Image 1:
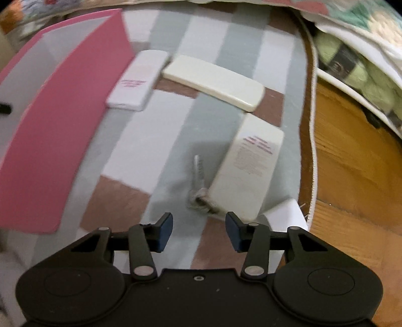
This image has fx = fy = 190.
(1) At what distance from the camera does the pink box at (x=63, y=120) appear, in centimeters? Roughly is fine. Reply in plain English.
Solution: That's 15 cm.
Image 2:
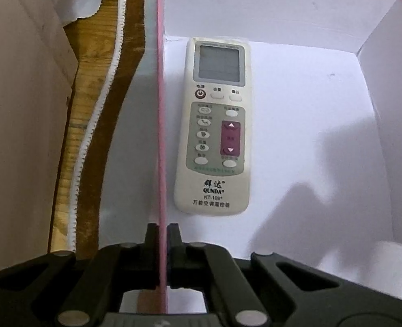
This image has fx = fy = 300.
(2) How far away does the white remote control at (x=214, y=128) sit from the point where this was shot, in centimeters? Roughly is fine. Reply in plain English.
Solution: Depth: 21 cm.
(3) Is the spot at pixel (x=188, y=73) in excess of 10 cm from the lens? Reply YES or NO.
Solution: YES
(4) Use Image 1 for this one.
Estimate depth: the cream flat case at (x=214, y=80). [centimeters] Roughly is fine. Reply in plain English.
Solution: Close to 23 cm.
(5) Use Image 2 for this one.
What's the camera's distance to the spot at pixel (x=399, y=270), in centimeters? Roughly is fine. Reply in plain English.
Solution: Roughly 20 cm.
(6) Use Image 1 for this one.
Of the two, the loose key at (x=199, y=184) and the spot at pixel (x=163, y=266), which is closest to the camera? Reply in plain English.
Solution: The spot at pixel (x=163, y=266) is nearer the lens.
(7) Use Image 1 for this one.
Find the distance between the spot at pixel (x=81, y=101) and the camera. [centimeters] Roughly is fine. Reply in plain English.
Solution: Approximately 17 cm.
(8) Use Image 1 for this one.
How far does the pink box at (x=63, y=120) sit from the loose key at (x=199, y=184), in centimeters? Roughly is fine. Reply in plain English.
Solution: roughly 16 cm
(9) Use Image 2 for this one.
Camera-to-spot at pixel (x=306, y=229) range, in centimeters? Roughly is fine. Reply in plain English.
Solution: Depth: 22 cm.
